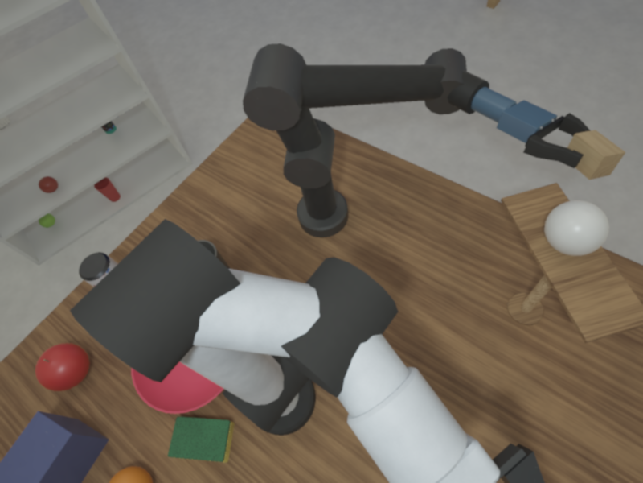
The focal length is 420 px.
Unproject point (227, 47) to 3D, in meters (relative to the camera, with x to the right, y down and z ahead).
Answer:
(-0.500, -1.032, 2.236)

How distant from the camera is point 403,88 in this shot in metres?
0.659

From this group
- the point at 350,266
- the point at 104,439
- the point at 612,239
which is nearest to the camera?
the point at 350,266

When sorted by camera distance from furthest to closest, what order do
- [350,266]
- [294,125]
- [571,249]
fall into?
[294,125] → [571,249] → [350,266]

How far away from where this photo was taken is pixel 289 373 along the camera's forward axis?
1.813ft

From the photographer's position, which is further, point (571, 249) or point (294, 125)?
point (294, 125)

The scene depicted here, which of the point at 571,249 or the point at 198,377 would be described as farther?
the point at 198,377

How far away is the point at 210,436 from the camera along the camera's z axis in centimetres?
63.8

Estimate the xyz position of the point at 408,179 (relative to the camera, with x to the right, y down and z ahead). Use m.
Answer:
(0.179, -0.128, 0.860)

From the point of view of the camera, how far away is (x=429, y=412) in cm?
32.8

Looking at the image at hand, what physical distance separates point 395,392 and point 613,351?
51.3cm

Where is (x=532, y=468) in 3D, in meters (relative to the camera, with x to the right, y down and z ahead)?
(0.171, 0.184, 0.340)

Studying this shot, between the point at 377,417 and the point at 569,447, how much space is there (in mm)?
440

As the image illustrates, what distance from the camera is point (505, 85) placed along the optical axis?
1.846 m

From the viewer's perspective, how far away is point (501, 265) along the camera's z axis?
0.743 metres

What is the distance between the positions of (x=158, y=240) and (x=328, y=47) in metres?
2.087

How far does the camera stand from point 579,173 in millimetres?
1576

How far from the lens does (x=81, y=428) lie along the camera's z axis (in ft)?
2.143

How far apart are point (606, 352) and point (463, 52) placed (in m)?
1.723

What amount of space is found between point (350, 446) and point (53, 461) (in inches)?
16.53

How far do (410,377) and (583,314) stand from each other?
28.0cm

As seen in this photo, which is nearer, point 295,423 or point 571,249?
point 571,249

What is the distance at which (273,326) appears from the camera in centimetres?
31.8
